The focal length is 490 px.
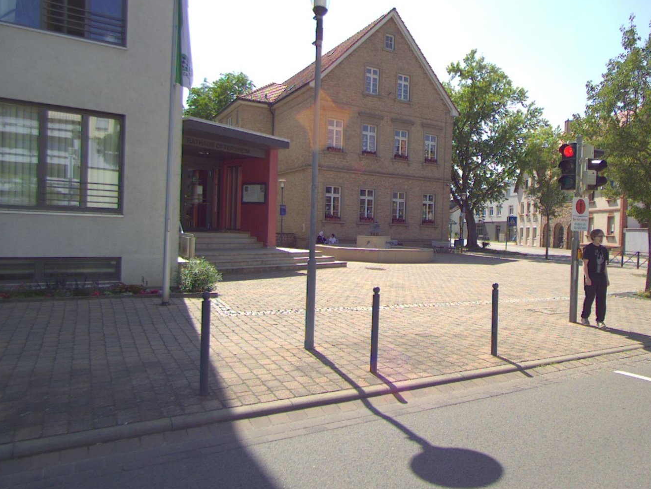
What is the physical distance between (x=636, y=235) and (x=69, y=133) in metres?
41.7

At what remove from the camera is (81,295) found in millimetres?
8719

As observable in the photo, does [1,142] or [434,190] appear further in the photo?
[434,190]

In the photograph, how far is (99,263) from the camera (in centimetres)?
1071

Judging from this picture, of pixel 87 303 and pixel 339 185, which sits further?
pixel 339 185

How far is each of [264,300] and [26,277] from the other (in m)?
4.49

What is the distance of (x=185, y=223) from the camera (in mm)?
18554

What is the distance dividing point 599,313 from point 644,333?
925 millimetres

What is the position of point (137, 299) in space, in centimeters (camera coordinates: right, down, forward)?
(-322, 90, 880)

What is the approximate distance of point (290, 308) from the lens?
8.51 metres

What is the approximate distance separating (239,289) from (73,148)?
428 centimetres

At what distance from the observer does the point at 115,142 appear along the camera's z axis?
10336 mm

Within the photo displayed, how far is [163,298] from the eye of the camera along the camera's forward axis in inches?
341

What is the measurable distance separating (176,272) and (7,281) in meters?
3.00

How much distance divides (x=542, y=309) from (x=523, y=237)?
59881mm

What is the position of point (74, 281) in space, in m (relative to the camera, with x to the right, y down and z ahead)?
(-4.82, 0.68, 10.00)

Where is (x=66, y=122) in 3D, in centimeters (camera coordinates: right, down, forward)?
(-514, -236, 1030)

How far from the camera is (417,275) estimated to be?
48.8 ft

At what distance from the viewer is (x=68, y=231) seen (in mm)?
9932

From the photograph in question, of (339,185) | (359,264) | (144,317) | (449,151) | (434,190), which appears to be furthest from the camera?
(449,151)

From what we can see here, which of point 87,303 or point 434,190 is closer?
point 87,303

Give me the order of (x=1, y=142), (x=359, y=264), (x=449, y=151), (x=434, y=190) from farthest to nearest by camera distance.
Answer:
1. (x=449, y=151)
2. (x=434, y=190)
3. (x=359, y=264)
4. (x=1, y=142)

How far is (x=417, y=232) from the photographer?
33765mm
